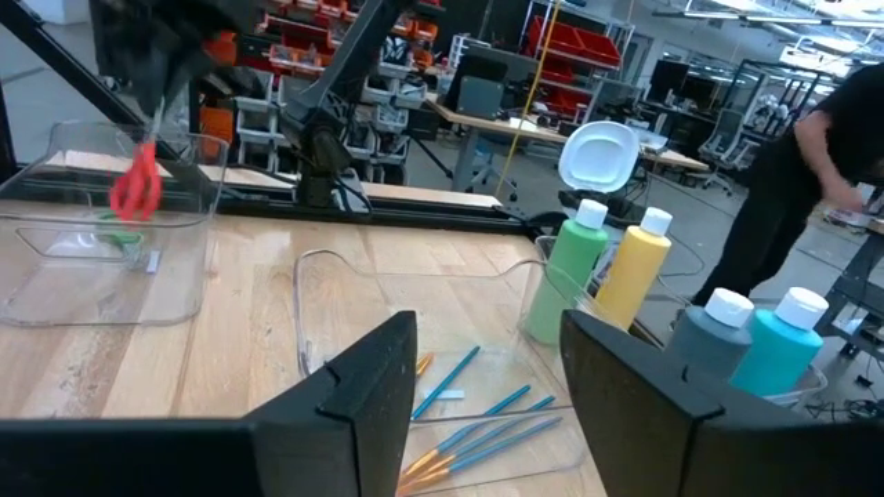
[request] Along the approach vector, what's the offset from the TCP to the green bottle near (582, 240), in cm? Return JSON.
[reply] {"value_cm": 33}
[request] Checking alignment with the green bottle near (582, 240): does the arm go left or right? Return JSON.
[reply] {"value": "right"}
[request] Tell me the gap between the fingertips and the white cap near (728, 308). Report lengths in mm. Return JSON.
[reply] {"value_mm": 296}
